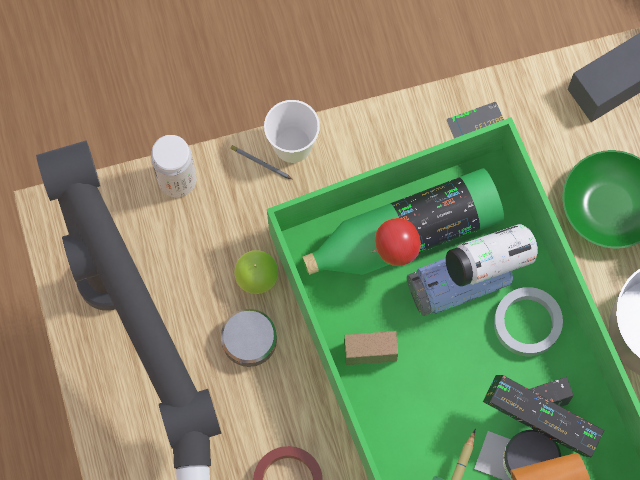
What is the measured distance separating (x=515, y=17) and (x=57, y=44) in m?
0.978

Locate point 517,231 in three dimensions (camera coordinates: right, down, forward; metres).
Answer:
(0.294, -0.013, 2.717)

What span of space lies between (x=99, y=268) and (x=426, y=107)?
2.037ft

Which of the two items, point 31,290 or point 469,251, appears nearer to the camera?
point 469,251

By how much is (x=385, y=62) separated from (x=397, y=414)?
4.159 feet

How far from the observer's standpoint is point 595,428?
268.1 cm

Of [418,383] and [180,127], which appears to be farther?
[180,127]

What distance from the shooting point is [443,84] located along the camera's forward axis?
2920 millimetres

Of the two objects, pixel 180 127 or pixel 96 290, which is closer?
pixel 96 290

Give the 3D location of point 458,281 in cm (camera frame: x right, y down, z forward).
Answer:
(20.5, 6.1, 270.0)

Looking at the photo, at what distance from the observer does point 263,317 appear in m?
2.780

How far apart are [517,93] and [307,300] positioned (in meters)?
0.513

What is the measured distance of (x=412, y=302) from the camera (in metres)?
2.819

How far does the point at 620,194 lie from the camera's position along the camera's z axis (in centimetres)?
286.4

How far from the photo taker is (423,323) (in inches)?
110.61

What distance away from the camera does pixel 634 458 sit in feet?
9.025

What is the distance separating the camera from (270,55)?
152.32 inches
